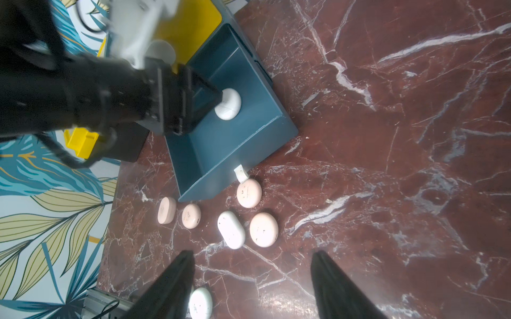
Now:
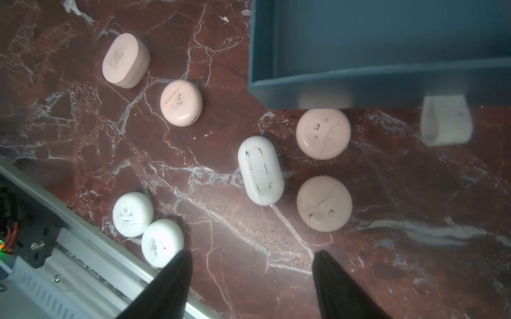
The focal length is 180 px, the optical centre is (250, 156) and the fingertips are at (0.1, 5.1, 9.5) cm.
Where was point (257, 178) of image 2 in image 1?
[226, 233]
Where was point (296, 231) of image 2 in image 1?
[263, 256]
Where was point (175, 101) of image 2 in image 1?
[187, 216]
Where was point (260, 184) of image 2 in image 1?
[228, 236]
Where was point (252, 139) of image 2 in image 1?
[221, 215]
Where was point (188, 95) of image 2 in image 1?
[191, 210]
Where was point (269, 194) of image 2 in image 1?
[235, 239]
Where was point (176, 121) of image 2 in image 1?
[190, 226]
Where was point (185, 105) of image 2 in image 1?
[191, 215]
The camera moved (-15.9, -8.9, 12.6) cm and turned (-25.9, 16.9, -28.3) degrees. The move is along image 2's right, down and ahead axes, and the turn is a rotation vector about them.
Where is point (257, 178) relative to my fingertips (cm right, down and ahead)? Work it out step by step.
Match in image 1: (226, 233)
Lens distortion: small
With the camera's turn undone = (226, 233) rotated by (25.9, -16.9, 28.3) degrees = (157, 119)
Disparity in x = 157 − 257 = -100 px
Pixels from centre = 157 − 250 = -93 px
Depth = (focal length × move right − pixels from centre × move ahead) ÷ disparity = (180 × (-15.9) − (-93) × 12.6) ÷ (-100) = (-2862 − (-1171.8)) ÷ (-100) = -1690.2 ÷ (-100) = 16.9 cm
Right of the camera ≈ 0.7 cm
Down from the camera ≈ 1.9 cm
From the fingertips = (right, down, depth) − fingertips = (0.7, 1.9, 16.9) − (0.1, 5.1, 9.5) = (0.6, -3.2, 7.4) cm
Between the fingers? no
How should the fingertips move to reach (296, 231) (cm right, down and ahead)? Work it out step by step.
Match in image 1: (263, 256)
Lens distortion: small
With the camera's turn undone = (263, 256) rotated by (25.9, -16.9, 28.3) degrees = (185, 153)
Disparity in x = 185 − 296 = -111 px
Pixels from centre = 185 − 250 = -65 px
Depth = (focal length × move right − pixels from centre × move ahead) ÷ disparity = (180 × (-15.9) − (-65) × 12.6) ÷ (-111) = (-2862 − (-819)) ÷ (-111) = -2043 ÷ (-111) = 18.4 cm
Right of the camera ≈ 4.6 cm
Down from the camera ≈ 7.2 cm
From the fingertips = (right, down, depth) − fingertips = (4.6, 7.2, 18.4) − (0.1, 5.1, 9.5) = (4.5, 2.1, 8.9) cm
Between the fingers? no
